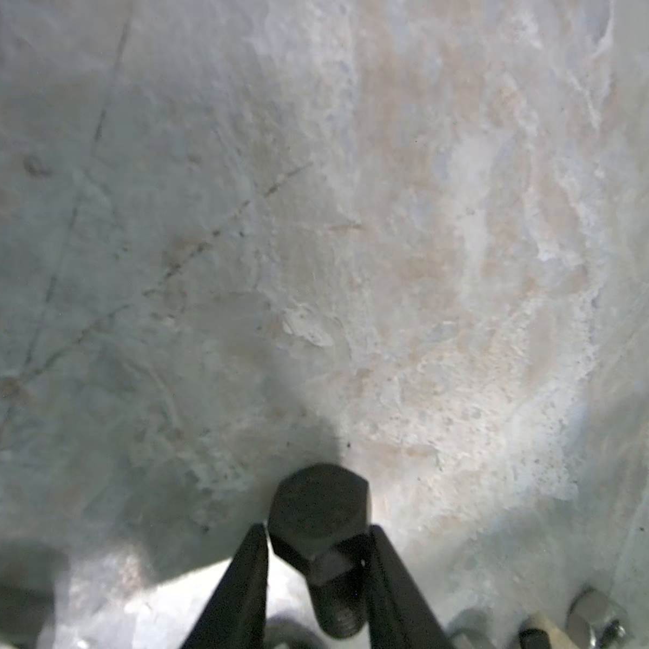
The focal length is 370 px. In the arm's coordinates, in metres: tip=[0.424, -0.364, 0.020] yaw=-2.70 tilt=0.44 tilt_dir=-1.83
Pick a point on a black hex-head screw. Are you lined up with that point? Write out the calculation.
Black hex-head screw: pixel (320, 501)
Where the gripper would land: (313, 543)
Offset right in the picture ≈ 0.001 m
Offset up in the picture ≈ 0.013 m
Picture right, in the arm's axes = (cos(yaw), sin(yaw)) = (cos(-2.70), sin(-2.70)) = (-0.904, -0.427)
Picture up, in the arm's axes = (-sin(yaw), cos(yaw)) = (0.427, -0.904)
Move = offset right × picture right + offset up × picture up = 0.001 × (-0.904, -0.427) + 0.013 × (0.427, -0.904) = (0.005, -0.012) m
Target = tip + move = (0.424, -0.364) + (0.005, -0.012) = (0.429, -0.376) m
Distance to move = √(0.005² + (-0.012)²) = 0.013 m
Lined up (within 0.02 m)? 0.013 < 0.02, so yes
